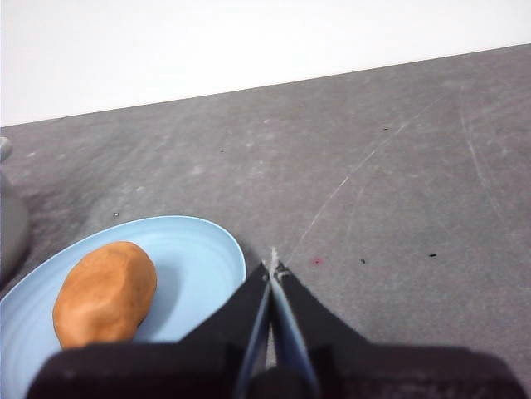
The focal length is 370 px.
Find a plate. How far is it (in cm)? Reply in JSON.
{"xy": [196, 257], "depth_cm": 33.5}
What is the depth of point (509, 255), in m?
0.280
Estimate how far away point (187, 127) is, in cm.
63.8
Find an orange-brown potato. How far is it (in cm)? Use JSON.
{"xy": [105, 294], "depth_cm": 24.1}
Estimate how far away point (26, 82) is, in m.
0.803
